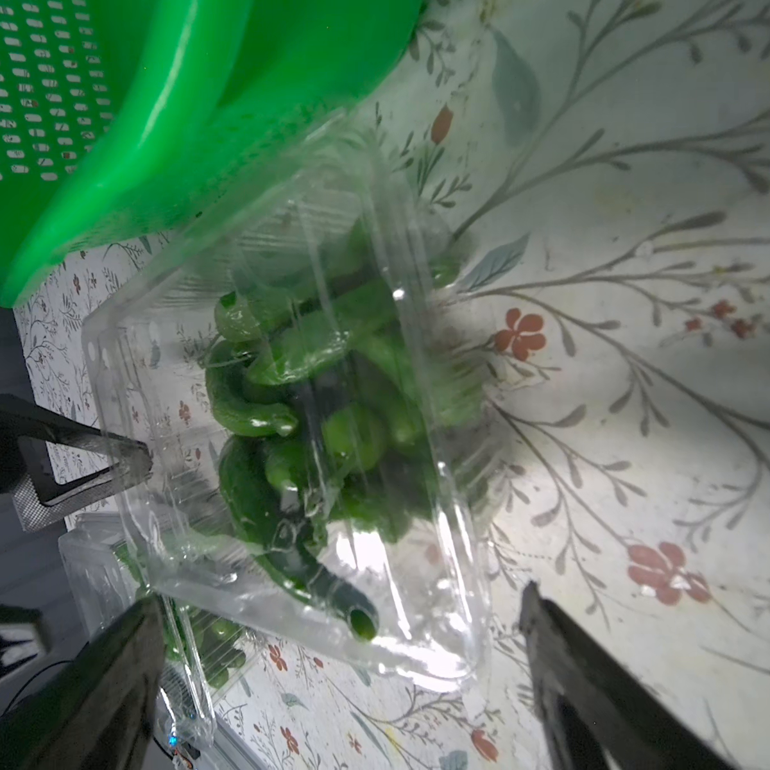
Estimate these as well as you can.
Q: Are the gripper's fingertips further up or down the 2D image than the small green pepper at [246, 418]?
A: down
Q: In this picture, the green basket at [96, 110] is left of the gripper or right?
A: left
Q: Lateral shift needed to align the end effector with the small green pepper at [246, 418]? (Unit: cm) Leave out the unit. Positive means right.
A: -3.8
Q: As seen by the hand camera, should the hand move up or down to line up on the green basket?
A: up
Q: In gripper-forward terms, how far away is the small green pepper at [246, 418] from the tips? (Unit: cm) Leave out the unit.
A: 7.0
